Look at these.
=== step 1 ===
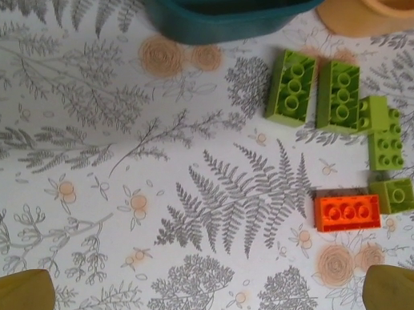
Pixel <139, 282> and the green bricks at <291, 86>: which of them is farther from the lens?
the green bricks at <291, 86>
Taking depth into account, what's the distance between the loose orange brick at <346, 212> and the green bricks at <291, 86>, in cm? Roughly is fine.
Close to 13 centimetres.
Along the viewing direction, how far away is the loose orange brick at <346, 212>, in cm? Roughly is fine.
30 centimetres.
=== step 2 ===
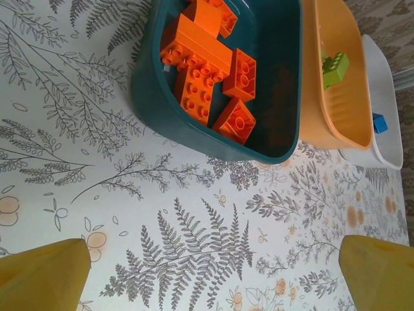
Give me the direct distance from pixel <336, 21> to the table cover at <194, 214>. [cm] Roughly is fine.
41 centimetres
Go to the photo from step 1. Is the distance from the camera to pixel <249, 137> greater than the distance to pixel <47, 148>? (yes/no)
yes
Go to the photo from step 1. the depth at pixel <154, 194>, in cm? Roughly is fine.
The depth is 26 centimetres.
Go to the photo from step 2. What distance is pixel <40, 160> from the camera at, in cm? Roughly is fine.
Approximately 16 centimetres.
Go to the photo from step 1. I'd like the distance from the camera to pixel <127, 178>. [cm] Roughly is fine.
Roughly 26 centimetres.
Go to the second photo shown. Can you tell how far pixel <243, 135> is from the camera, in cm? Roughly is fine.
Roughly 26 centimetres.
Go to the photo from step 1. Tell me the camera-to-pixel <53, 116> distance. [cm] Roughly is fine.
Around 25 centimetres.
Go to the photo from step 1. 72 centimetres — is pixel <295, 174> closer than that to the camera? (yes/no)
yes
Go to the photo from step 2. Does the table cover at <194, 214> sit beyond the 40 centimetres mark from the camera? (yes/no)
no
